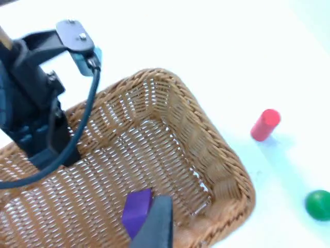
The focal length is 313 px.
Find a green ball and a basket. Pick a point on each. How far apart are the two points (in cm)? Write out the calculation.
Green ball: pixel (317, 203), depth: about 44.6 cm
Basket: pixel (227, 166), depth: about 36.2 cm
Gap in the image plane: about 15.6 cm
Depth gap = 44.6 - 36.2 = 8.4 cm
Distance = sqrt(gap in the image plane^2 + depth gap^2) = sqrt(15.6^2 + 8.4^2) = 17.7 cm
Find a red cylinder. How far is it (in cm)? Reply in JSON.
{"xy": [265, 125], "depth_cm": 46.7}
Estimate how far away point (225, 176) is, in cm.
38.2
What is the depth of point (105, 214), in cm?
46.7
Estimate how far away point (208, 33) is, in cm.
60.7
